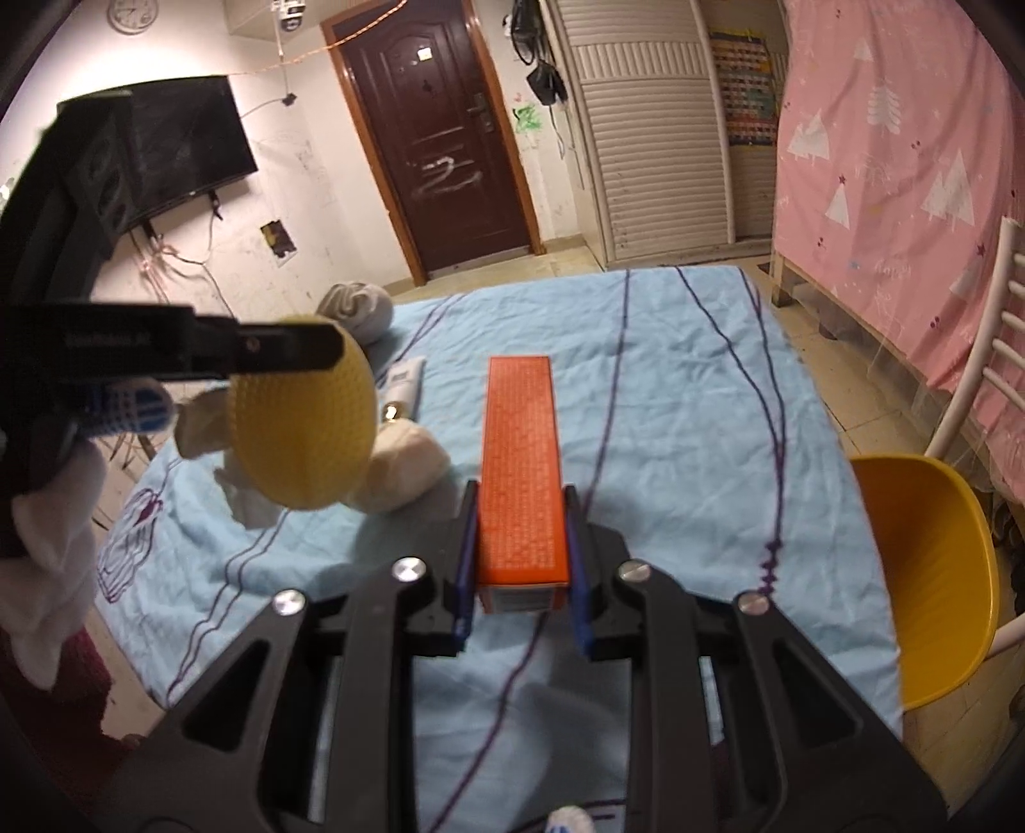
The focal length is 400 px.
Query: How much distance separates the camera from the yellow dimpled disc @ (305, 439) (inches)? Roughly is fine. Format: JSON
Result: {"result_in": 5}
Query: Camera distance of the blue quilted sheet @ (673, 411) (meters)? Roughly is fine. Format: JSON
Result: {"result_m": 0.19}
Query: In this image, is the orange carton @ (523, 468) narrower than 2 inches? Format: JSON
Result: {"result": true}
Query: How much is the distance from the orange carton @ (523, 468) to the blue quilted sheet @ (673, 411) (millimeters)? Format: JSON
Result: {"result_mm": 105}
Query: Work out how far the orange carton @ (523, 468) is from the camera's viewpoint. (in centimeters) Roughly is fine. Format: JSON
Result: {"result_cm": 12}
